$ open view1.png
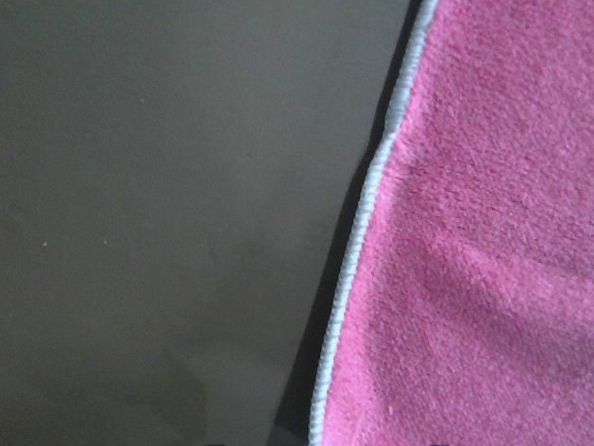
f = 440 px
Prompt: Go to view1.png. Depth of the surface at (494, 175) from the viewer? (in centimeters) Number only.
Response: 17.1

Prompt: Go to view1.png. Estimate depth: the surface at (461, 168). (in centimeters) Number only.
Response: 16.9

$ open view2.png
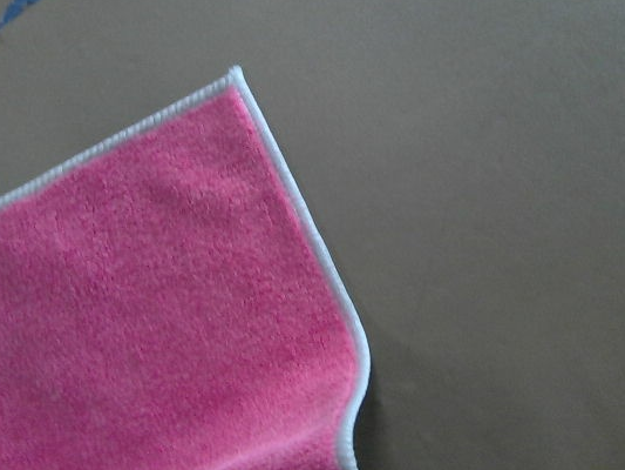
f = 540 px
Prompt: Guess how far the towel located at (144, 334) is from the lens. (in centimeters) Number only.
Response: 25.6

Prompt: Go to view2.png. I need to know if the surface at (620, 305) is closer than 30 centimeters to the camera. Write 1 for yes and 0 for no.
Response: 1

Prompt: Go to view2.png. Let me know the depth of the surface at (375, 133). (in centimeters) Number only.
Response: 24.3

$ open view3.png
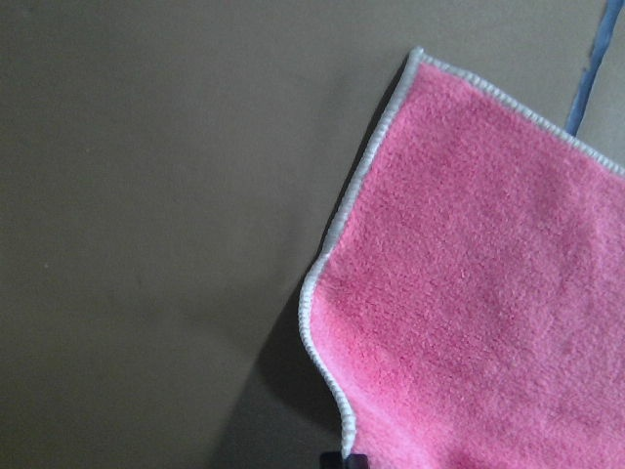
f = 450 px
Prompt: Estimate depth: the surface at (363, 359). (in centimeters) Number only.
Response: 22.3

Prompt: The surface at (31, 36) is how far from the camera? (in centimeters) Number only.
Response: 19.3

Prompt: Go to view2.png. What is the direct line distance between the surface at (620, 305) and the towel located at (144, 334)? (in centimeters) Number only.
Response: 20.7

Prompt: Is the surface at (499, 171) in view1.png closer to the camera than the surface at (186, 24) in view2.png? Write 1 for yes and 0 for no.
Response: 1

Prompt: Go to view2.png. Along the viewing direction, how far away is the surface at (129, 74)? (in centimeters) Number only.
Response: 26.7

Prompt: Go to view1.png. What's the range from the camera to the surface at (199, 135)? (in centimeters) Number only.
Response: 16.1

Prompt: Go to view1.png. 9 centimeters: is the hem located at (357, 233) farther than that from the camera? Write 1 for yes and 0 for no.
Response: 1

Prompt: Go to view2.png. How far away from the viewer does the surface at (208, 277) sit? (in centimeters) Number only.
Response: 25.1

